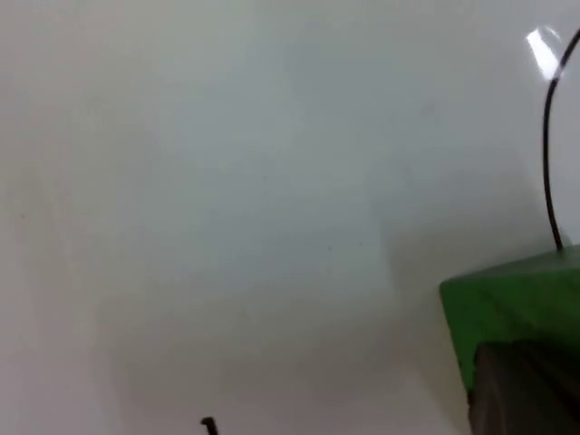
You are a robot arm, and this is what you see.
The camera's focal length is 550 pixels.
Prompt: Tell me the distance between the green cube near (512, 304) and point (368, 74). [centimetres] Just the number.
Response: 7.7

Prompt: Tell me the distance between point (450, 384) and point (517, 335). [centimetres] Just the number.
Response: 4.0

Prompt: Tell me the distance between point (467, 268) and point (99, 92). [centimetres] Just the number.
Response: 11.1

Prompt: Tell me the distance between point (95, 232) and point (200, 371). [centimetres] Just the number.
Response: 4.2

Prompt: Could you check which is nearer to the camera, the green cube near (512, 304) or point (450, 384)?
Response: green cube near (512, 304)

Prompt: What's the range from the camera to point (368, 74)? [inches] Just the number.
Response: 6.4

